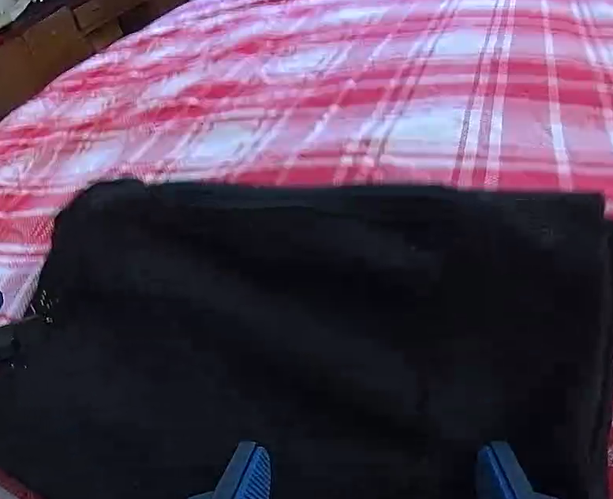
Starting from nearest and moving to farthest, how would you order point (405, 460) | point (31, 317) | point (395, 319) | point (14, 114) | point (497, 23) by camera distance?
point (405, 460) → point (395, 319) → point (31, 317) → point (497, 23) → point (14, 114)

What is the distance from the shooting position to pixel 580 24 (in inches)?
15.94

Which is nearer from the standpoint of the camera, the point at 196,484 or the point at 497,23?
the point at 196,484

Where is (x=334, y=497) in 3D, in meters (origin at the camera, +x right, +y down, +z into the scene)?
(0.007, 0.072, 0.129)

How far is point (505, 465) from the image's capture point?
9.2 centimetres

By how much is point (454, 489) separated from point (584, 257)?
8.8cm

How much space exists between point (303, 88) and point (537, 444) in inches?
12.60

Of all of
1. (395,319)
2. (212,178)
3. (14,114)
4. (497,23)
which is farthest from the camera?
(14,114)

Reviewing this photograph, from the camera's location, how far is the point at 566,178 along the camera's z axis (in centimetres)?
21.9

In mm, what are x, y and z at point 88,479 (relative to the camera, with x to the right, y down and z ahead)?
(-85, 82, 155)

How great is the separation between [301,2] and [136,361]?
0.620 metres

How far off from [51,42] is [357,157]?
2.158m

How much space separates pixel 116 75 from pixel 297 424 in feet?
1.979

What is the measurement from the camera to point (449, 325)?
0.499 ft

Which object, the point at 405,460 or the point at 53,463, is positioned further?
the point at 53,463

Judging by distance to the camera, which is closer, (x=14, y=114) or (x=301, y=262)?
(x=301, y=262)

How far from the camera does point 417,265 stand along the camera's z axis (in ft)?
0.545

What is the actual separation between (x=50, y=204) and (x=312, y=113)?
224 mm

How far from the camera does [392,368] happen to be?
0.149m

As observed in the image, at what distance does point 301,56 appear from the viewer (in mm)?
439

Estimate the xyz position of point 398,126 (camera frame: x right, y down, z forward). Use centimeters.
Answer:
(5.5, -7.6, 29.0)

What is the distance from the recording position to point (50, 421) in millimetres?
179

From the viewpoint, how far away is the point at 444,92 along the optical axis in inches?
12.44
